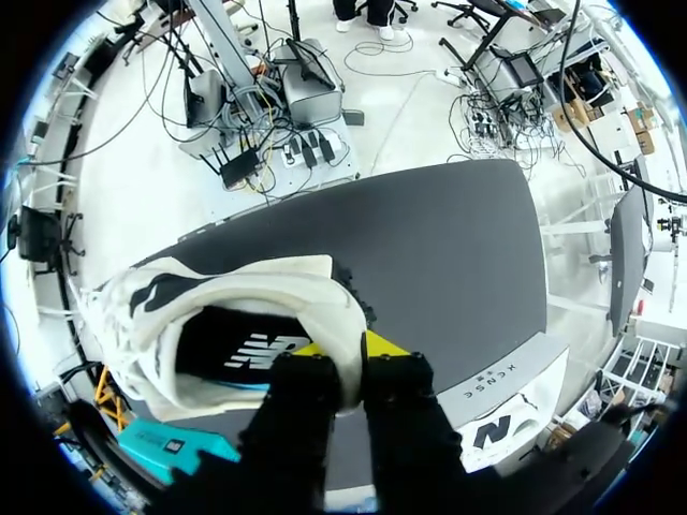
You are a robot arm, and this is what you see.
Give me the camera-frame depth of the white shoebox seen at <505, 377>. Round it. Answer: 30 centimeters
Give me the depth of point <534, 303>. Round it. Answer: 36 centimeters
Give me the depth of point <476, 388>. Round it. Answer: 31 centimeters
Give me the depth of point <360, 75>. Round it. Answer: 108 centimeters
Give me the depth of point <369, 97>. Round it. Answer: 109 centimeters
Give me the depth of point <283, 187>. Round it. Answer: 97 centimeters
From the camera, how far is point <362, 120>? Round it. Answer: 107 centimeters
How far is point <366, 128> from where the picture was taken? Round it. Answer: 110 centimeters
